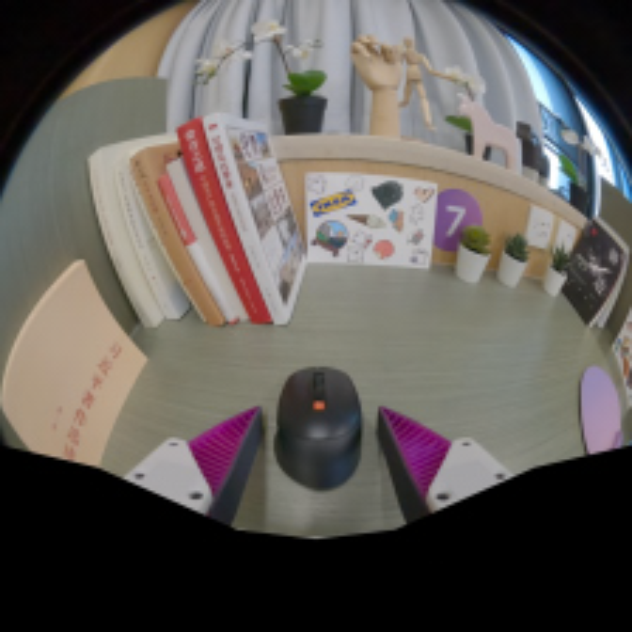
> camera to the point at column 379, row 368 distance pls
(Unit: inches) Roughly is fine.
10 inches
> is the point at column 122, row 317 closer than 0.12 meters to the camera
nope
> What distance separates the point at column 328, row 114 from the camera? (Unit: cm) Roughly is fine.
47 centimeters
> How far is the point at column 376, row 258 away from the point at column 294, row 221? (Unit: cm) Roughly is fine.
15 centimeters
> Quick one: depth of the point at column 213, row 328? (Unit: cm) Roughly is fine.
29 centimeters
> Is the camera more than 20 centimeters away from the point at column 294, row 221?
yep
